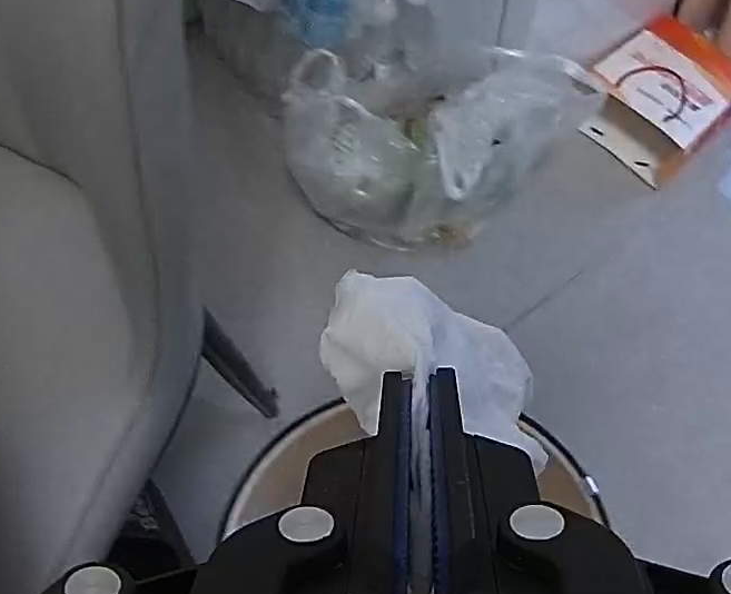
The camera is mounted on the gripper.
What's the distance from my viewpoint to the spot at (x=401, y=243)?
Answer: 38.1 inches
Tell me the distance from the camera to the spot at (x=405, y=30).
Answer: 37.1 inches
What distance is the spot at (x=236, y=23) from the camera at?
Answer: 39.6 inches
